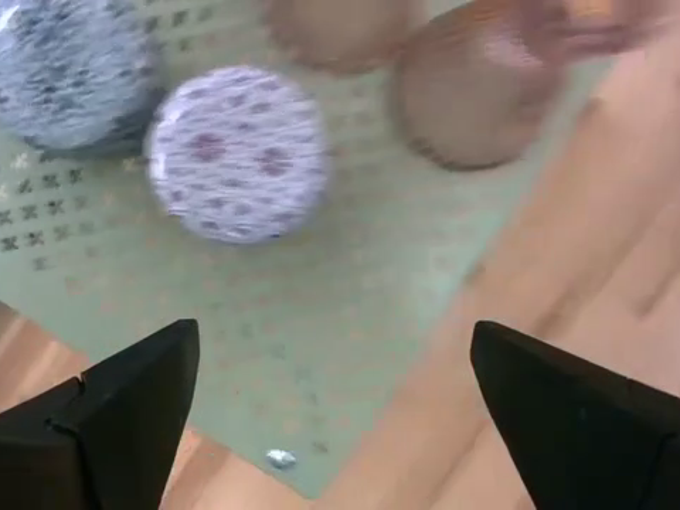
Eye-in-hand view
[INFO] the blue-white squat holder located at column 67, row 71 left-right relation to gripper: left
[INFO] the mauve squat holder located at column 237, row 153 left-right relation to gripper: left
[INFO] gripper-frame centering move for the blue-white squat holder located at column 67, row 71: left: 89 mm; up: 63 mm
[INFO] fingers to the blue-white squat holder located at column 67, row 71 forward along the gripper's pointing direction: 71 mm
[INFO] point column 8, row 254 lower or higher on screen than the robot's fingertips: higher
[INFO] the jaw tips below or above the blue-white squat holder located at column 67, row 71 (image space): below
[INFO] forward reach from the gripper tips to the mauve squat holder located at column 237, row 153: 58 mm
